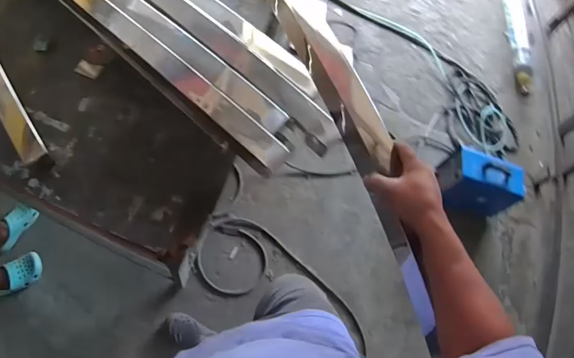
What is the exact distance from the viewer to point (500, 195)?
1.545 metres

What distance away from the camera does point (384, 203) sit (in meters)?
0.559

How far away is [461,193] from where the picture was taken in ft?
5.031

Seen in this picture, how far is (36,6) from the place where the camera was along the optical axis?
0.742m

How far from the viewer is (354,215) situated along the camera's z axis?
59.90 inches

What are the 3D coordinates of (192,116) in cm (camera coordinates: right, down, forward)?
(-17.1, -11.4, 71.1)

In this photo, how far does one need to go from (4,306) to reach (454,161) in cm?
180.7

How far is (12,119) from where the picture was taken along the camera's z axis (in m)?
0.627

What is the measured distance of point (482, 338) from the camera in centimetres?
39.8

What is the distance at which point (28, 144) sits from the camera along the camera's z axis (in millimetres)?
628

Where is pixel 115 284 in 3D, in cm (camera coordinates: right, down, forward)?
(-58.4, 38.0, 127.7)

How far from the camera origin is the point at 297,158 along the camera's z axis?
5.070 ft

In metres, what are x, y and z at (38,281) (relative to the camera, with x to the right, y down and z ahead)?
(-0.877, 0.397, 1.215)
